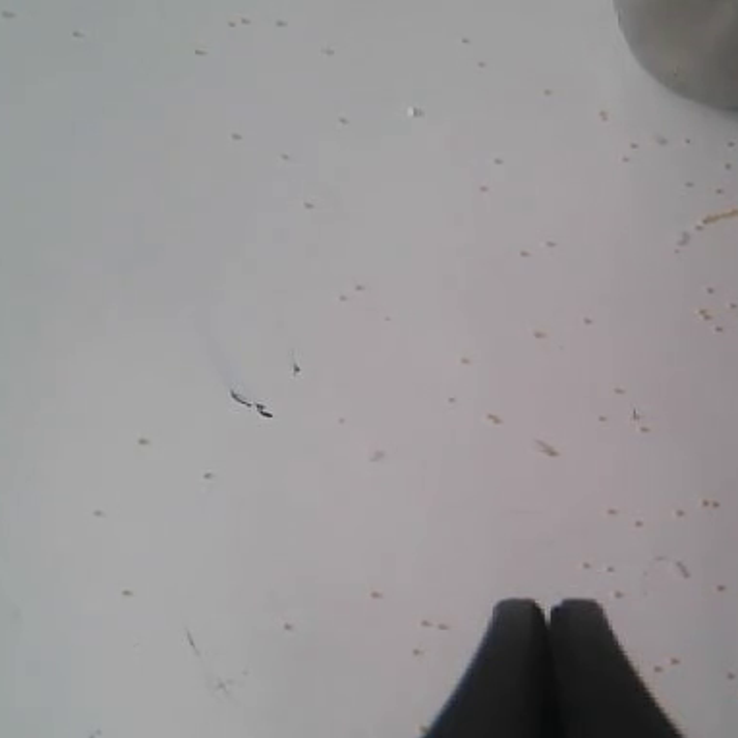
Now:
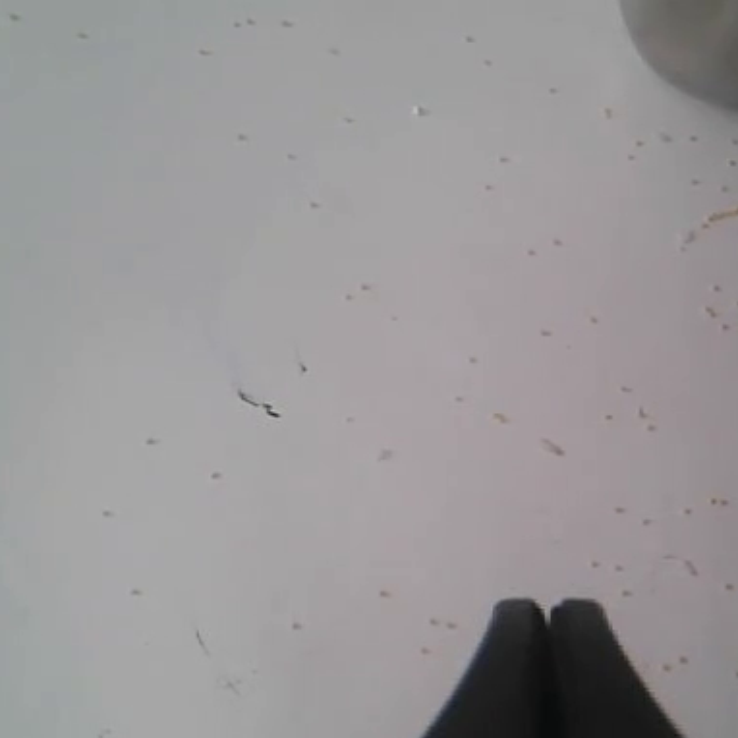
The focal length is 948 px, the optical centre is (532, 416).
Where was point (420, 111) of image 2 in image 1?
[414, 111]
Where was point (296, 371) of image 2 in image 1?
[289, 372]
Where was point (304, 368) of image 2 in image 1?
[297, 368]
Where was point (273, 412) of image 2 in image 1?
[266, 412]
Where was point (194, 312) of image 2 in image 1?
[186, 312]
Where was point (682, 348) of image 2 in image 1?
[675, 350]
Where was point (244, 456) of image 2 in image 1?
[236, 457]
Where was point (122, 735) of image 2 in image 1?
[113, 735]
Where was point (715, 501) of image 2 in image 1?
[708, 503]
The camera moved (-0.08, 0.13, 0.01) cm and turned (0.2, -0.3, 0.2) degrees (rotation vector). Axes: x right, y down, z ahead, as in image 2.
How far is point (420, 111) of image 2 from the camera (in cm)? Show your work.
Same point in image 1: (414, 111)
Lens distortion: small
With the camera's turn undone = (414, 111) rotated by (-0.2, 0.3, -0.2) degrees = (418, 115)
Disparity in y = 115 − 111 = 4 px, too small to triangulate
Depth ≈ 30.5 cm
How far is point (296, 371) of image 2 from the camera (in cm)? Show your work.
Same point in image 1: (289, 372)
Lens distortion: small
With the camera's turn undone = (289, 372) rotated by (-0.2, 0.3, -0.2) degrees = (294, 376)
Disparity in y = 376 − 371 = 5 px, too small to triangulate
Depth ≈ 28.8 cm
